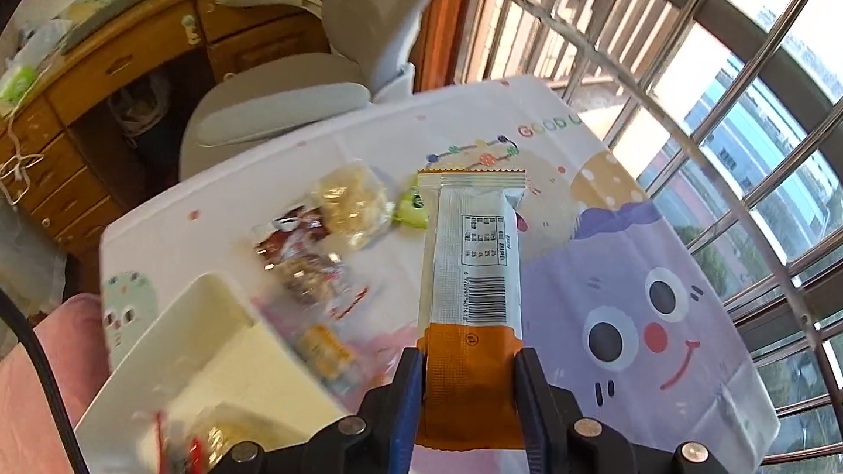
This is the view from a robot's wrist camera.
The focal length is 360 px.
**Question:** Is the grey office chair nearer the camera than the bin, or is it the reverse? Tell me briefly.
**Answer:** The bin sits closer.

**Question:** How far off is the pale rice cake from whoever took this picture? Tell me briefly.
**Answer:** The pale rice cake sits about 31.5 centimeters away.

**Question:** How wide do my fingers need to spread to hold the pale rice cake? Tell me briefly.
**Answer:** Roughly 6.6 centimeters.

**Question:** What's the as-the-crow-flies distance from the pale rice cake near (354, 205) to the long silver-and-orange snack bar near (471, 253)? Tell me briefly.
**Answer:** Close to 20.1 centimeters.

